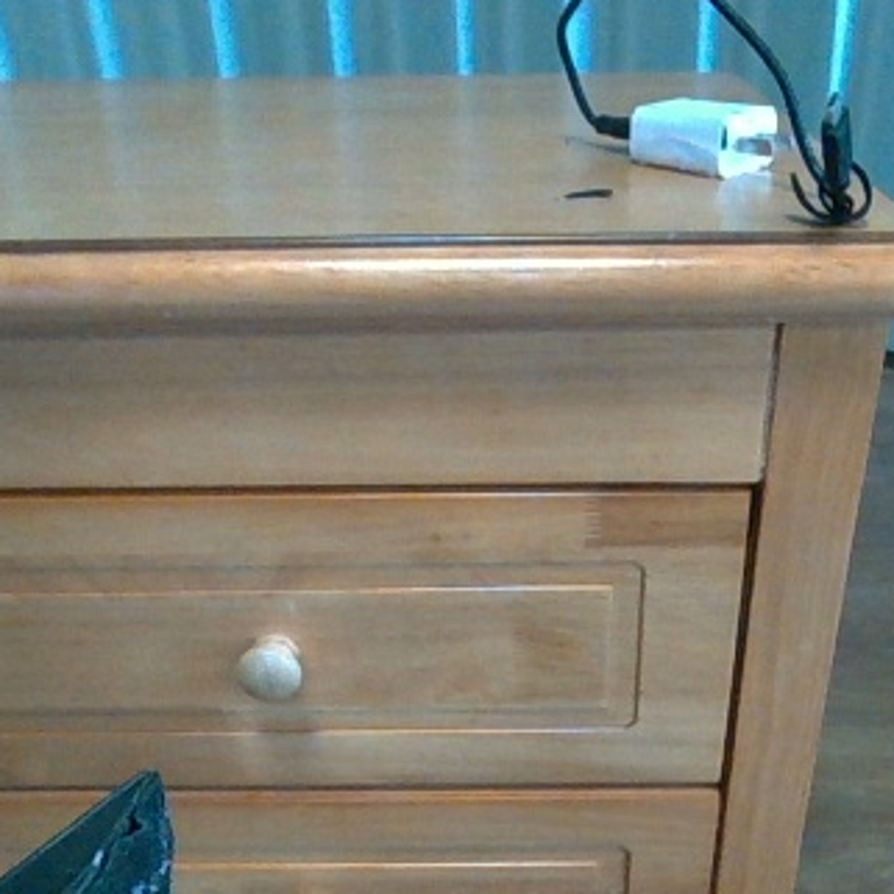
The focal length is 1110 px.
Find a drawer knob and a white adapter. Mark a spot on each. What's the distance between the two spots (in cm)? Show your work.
Drawer knob: pixel (268, 669), depth ≈ 43.2 cm
White adapter: pixel (694, 135), depth ≈ 43.5 cm
Offset across the image ≈ 26.8 cm
Depth offset = 43.5 - 43.2 = 0.3 cm
Straight-line distance = sqrt(offset across the image^2 + depth offset^2) = sqrt(26.8^2 + 0.3^2) = 26.8 cm
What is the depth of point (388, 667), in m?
0.454
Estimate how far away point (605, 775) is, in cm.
48.5
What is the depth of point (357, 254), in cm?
35.9
